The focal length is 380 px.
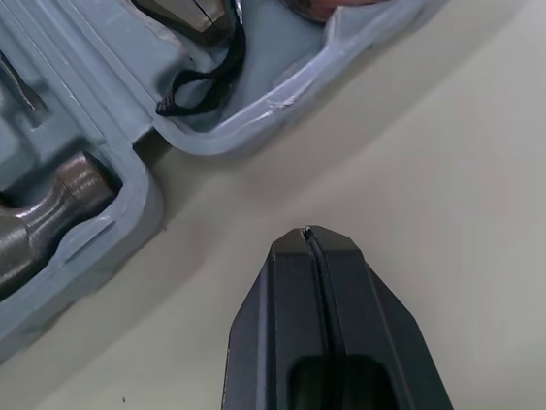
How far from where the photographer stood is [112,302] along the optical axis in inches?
4.38

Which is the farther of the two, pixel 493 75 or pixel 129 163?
pixel 493 75

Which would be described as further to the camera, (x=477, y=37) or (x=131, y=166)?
(x=477, y=37)

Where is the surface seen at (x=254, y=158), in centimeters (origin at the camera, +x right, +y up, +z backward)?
(-0.6, 1.4, -11.7)

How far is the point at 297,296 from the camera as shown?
0.07 m

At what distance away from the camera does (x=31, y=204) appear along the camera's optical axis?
0.339ft

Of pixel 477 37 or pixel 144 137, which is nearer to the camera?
pixel 144 137

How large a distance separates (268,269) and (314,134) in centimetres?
5.7

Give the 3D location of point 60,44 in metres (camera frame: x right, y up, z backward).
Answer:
(-0.061, 0.046, -0.108)

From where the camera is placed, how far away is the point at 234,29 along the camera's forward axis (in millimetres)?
112

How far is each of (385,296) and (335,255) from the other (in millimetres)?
12

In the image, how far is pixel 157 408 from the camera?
0.10 meters

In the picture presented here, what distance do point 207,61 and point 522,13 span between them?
10.2 cm

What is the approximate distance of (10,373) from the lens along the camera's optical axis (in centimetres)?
10.9

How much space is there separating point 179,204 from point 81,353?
51mm

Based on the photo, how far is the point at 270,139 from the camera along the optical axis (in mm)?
118

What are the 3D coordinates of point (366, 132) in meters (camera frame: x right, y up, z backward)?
(0.028, 0.022, -0.117)

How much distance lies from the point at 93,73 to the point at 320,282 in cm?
8.5

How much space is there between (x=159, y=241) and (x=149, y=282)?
0.01 metres

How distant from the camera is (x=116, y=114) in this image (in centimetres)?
10.2

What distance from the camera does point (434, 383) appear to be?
2.24 inches
